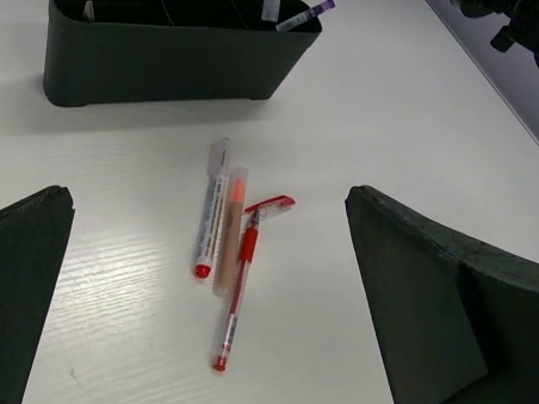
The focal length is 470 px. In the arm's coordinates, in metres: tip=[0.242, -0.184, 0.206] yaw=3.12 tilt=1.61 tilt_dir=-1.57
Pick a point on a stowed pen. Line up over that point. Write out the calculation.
Stowed pen: at (327, 5)
Where the gripper would land: (99, 365)
Offset right in the picture: about 0.135 m
Offset up in the picture: about 0.292 m
Picture right, in the arm's axes = (cos(yaw), sin(yaw)) = (cos(3.12), sin(3.12)) = (-1.000, 0.022)
Picture up, in the arm's axes = (-sin(yaw), cos(yaw)) = (-0.022, -1.000)
Move = offset right * picture right + offset up * picture up = 0.135 * (-1.000, 0.022) + 0.292 * (-0.022, -1.000) = (-0.141, -0.289) m
Target = tip + move = (0.242, -0.184) + (-0.141, -0.289) = (0.101, -0.473) m
Distance to move = sqrt((-0.141)^2 + (-0.289)^2) = 0.322 m
Lined up before moving (within 0.02 m)? 0.322 >= 0.02, so no
